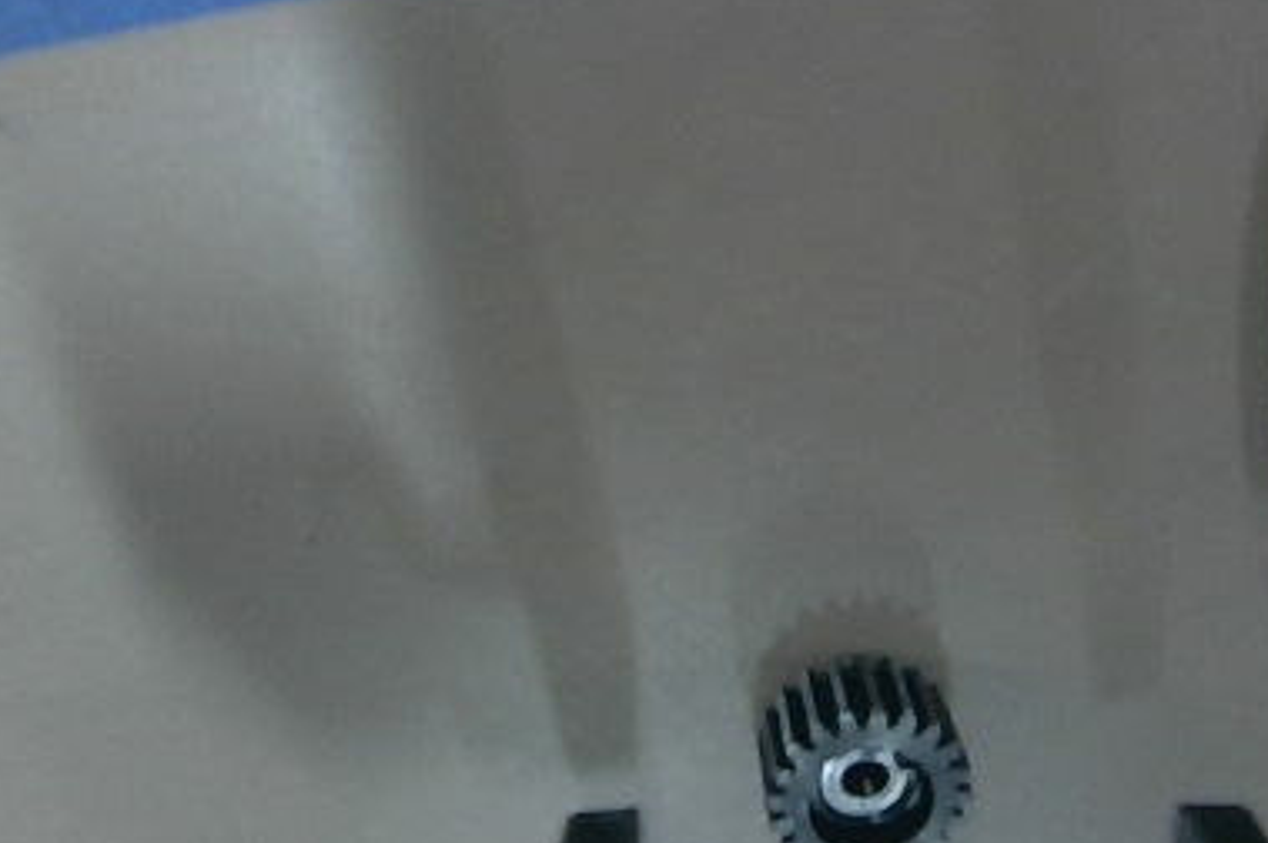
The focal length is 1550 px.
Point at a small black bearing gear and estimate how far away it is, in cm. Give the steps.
Pixel: (861, 747)
Edge pixels: (768, 805), (952, 725)
Span in pixels = √((952 − 768)² + (805 − 725)²) = 201 px
Physical span ≈ 2.1 cm
Depth = focal length × physical span / span in pixels = 1550 × 2.1 / 201 = 16.2 cm
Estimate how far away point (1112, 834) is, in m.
0.179
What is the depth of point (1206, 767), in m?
0.177
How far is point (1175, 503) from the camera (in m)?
0.165
